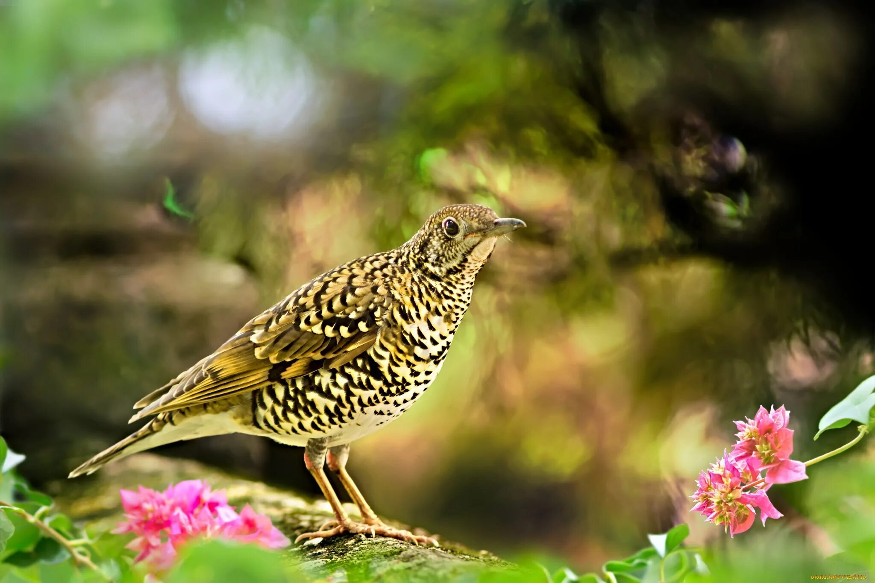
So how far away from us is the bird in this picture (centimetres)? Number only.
55.1
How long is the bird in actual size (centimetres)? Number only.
25.5
